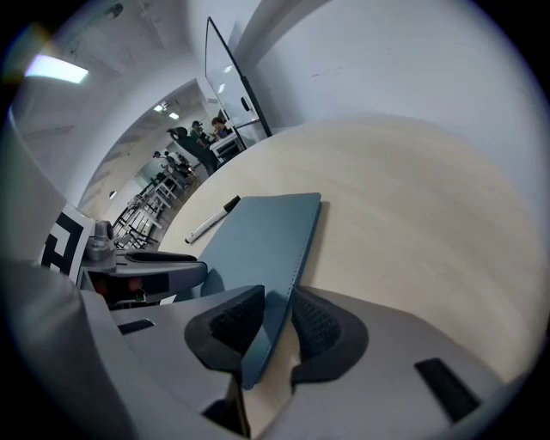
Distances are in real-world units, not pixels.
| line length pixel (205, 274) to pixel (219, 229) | 7.6 centimetres |
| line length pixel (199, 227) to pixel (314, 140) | 38.8 centimetres |
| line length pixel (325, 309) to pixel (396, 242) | 10.1 centimetres |
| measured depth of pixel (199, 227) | 24.2 centimetres |
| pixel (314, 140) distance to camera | 35.0 centimetres |
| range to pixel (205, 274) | 14.5 centimetres |
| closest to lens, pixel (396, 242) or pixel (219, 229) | pixel (396, 242) |
